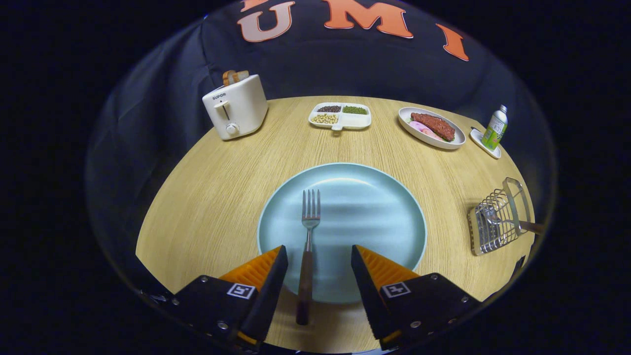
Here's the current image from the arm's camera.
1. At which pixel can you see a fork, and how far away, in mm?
(307, 249), 159 millimeters
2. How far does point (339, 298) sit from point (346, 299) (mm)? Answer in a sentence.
I'd say 8 millimeters.
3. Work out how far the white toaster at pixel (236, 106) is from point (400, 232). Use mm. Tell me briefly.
Best guess: 420 millimeters.
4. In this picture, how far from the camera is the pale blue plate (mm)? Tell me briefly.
Roughly 197 millimeters.
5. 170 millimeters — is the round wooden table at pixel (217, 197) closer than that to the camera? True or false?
False
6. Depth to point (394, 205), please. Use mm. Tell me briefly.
Depth: 202 millimeters.
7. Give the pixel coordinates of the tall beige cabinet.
I can't spot any tall beige cabinet.
